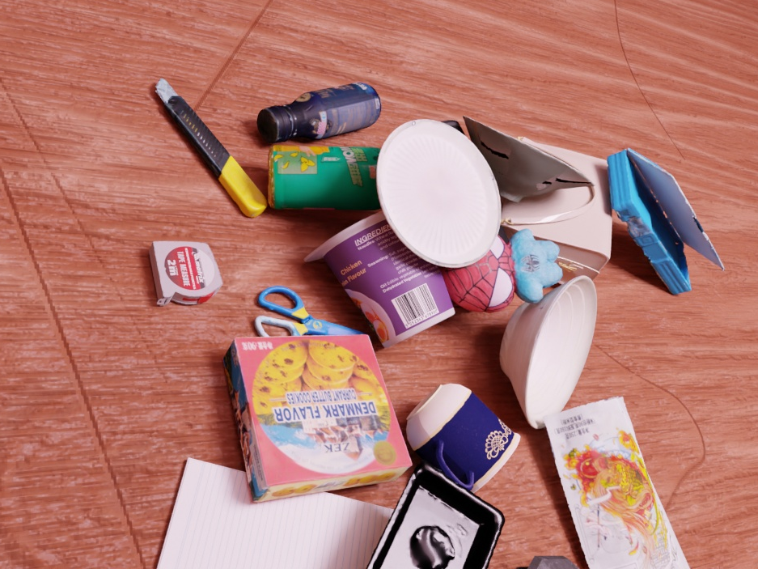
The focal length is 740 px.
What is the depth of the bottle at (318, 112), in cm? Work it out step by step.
Opposite edges: (257, 127), (380, 102)
Real span ≈ 14.8 cm
Apparent span = sqrt((380 - 257)^2 + (127 - 102)^2) = 126 px
Depth = focal length * real span / apparent span = 740 * 14.8 / 126 = 86.9 cm
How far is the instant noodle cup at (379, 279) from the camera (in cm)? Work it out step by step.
Opposite edges: (341, 231), (430, 327)
Real span ≈ 13.7 cm
Apparent span = sqrt((430 - 341)^2 + (327 - 231)^2) = 131 px
Depth = focal length * real span / apparent span = 740 * 13.7 / 131 = 77.4 cm
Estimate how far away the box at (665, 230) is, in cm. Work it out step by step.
Opposite edges: (607, 161), (691, 285)
Real span ≈ 20.2 cm
Apparent span = sqrt((691 - 607)^2 + (285 - 161)^2) = 150 px
Depth = focal length * real span / apparent span = 740 * 20.2 / 150 = 99.7 cm
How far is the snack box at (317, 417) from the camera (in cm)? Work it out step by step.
Opposite edges: (302, 336), (332, 490)
Real span ≈ 14.4 cm
Apparent span = sqrt((332 - 302)^2 + (490 - 336)^2) = 157 px
Depth = focal length * real span / apparent span = 740 * 14.4 / 157 = 67.9 cm
